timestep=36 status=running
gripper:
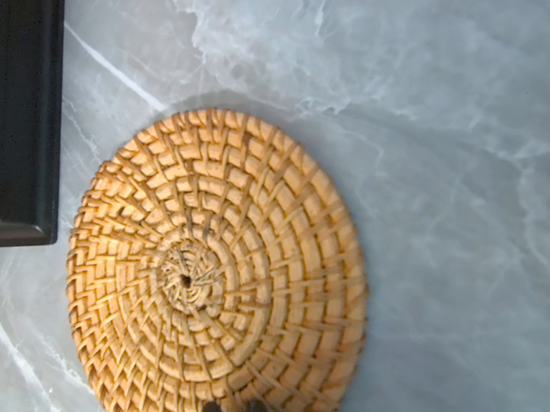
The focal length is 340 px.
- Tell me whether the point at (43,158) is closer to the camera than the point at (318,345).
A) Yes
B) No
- B)
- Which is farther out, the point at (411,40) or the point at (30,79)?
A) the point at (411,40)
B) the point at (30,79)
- B)
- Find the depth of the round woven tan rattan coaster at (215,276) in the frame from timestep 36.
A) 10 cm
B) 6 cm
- A)
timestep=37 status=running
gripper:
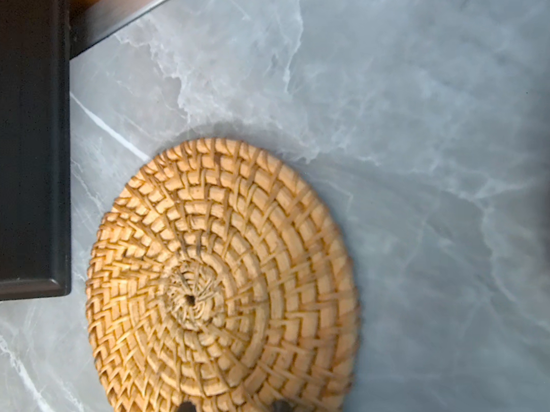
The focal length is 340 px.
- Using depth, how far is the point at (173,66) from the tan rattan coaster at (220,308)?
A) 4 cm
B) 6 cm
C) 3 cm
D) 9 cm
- D)
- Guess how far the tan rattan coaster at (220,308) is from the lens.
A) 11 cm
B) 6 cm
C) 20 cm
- A)
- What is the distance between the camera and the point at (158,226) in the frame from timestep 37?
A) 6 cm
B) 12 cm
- B)
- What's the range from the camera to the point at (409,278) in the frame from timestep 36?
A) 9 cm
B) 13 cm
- A)
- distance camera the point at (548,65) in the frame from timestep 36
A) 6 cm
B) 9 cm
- B)
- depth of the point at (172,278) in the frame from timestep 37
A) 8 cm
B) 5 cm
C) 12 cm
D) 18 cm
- C)
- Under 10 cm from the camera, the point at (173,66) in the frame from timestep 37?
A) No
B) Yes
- A)
